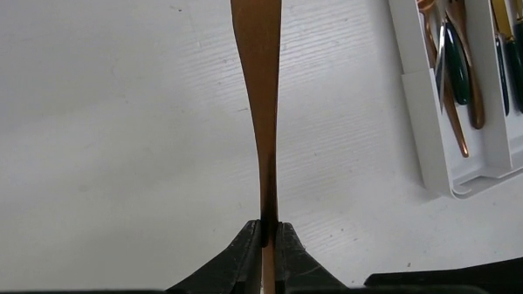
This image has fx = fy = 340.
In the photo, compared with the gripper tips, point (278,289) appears lower.
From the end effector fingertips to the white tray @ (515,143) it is 36.9cm.
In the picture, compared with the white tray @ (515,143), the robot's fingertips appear lower.
